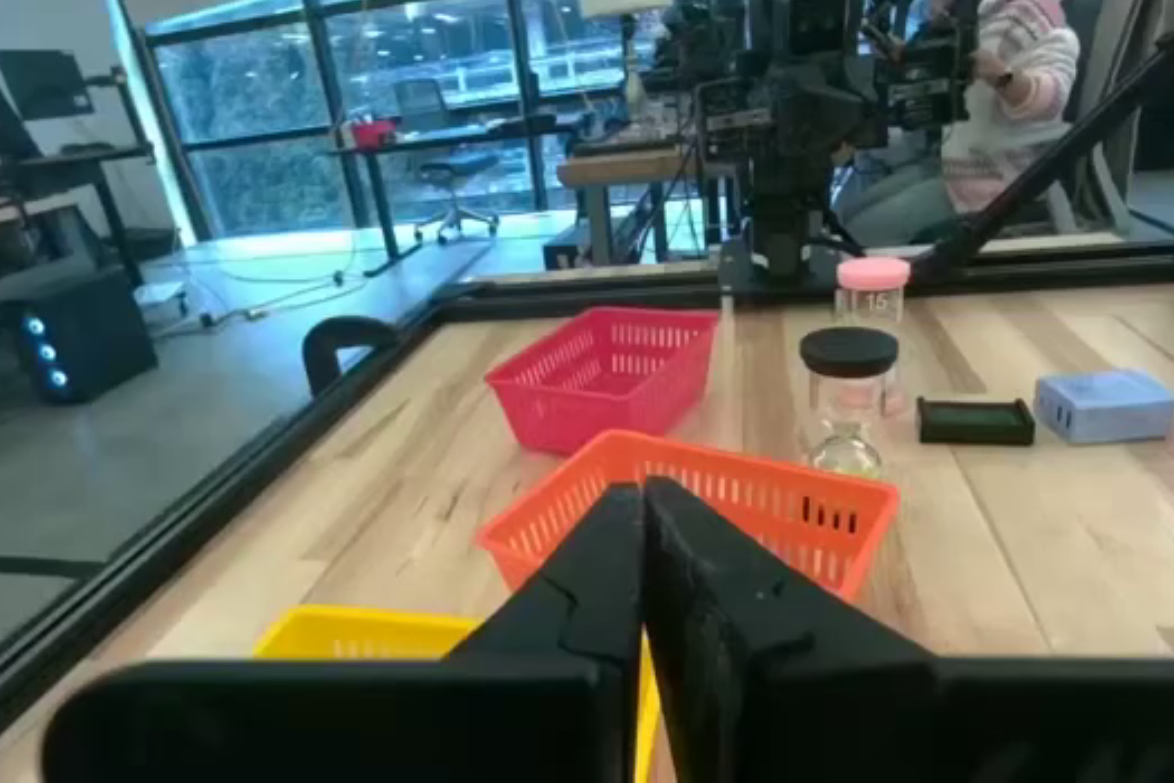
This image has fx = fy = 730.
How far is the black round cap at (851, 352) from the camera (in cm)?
33.5
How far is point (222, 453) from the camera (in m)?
2.65
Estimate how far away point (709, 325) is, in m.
0.53
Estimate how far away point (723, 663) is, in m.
0.07
